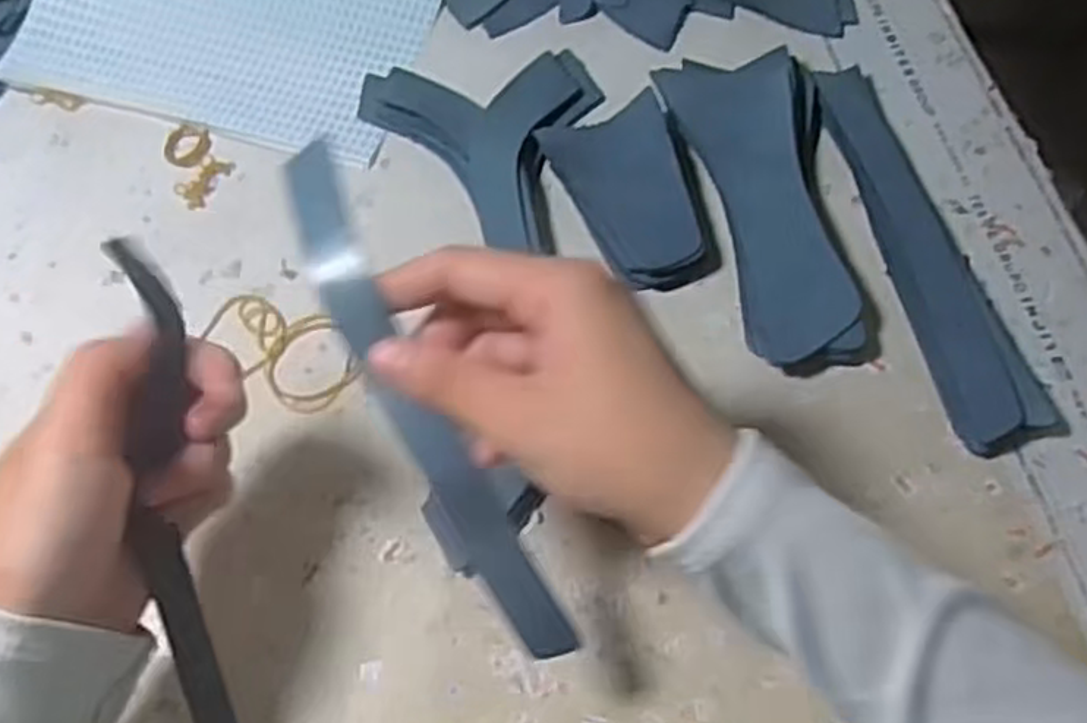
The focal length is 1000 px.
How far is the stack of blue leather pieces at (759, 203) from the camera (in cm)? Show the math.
Edges: (688, 62), (799, 368)
Actual size ≈ 14.3 cm
Apparent size = sqrt((799 - 688)^2 + (368 - 62)^2) = 326 px
Distance = focal length * actual size / apparent size = 1000 * 14.3 / 326 = 43.9 cm
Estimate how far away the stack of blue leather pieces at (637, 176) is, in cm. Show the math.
Edges: (601, 121), (682, 286)
Actual size ≈ 8.2 cm
Apparent size = sqrt((682 - 601)^2 + (286 - 121)^2) = 184 px
Distance = focal length * actual size / apparent size = 1000 * 8.2 / 184 = 44.6 cm
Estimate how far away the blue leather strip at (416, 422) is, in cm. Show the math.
Edges: (290, 158), (548, 659)
Actual size ≈ 17.9 cm
Apparent size = sqrt((548 - 290)^2 + (659 - 158)^2) = 564 px
Distance = focal length * actual size / apparent size = 1000 * 17.9 / 564 = 31.7 cm
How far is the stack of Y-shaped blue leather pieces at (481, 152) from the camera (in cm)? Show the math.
Edges: (359, 99), (603, 99)
Actual size ≈ 11.5 cm
Apparent size = 603 - 359 = 244 px
Distance = focal length * actual size / apparent size = 1000 * 11.5 / 244 = 47.1 cm
